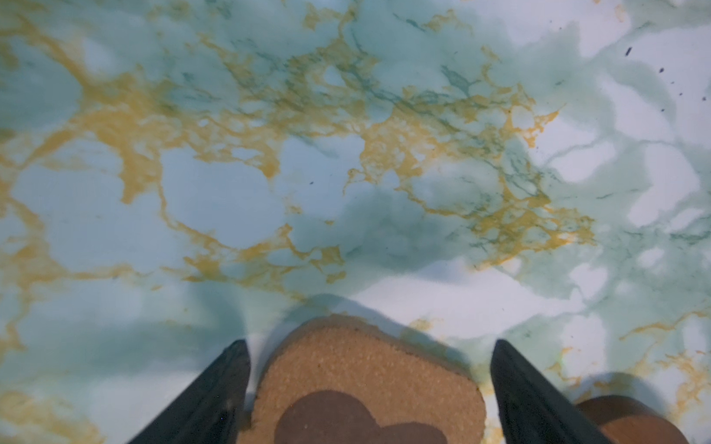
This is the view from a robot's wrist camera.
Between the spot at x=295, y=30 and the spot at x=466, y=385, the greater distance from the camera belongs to the spot at x=466, y=385.
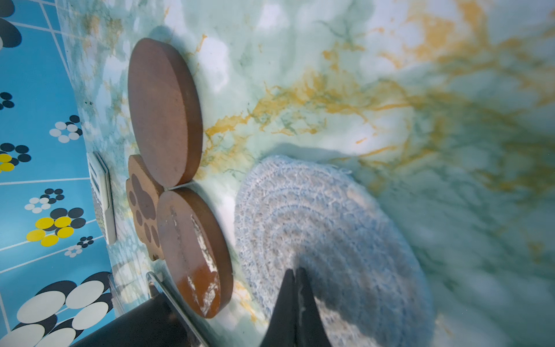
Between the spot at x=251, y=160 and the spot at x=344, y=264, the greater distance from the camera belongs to the spot at x=251, y=160.
